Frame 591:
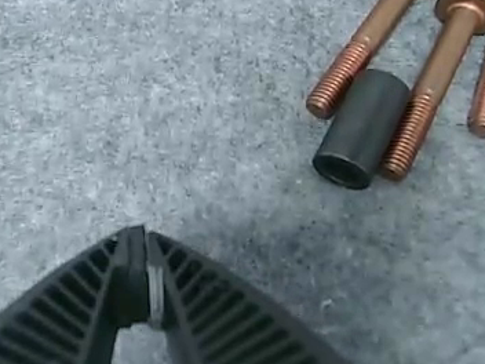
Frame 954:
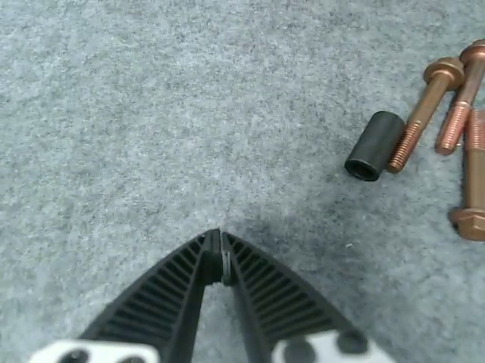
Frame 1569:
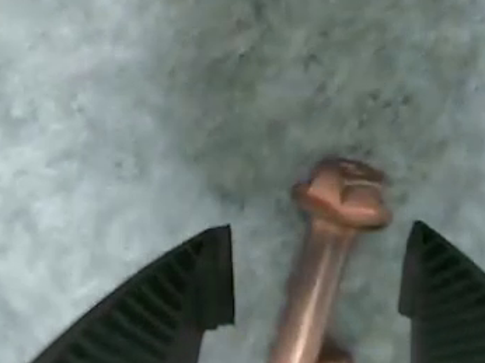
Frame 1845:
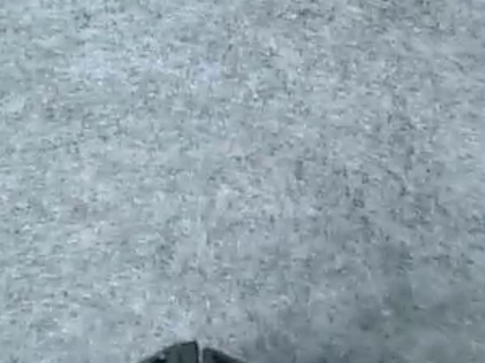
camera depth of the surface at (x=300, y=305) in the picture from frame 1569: 13.3 centimeters
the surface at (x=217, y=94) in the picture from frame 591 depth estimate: 20.4 centimeters
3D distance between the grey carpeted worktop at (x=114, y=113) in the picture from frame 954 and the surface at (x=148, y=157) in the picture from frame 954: 3.6 centimeters
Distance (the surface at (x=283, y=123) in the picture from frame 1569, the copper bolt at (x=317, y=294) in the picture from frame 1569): 3.6 centimeters
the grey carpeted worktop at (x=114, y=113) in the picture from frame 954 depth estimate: 19.7 centimeters
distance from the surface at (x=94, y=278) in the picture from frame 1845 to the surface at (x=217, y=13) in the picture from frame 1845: 10.0 centimeters
